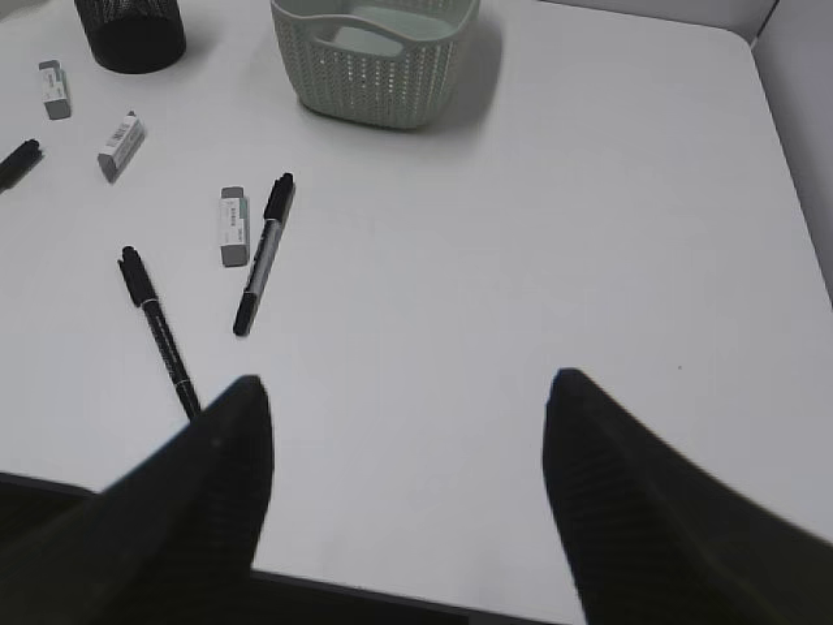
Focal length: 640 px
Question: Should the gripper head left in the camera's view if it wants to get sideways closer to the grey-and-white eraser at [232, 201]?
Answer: yes

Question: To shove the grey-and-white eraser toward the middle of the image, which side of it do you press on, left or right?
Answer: left

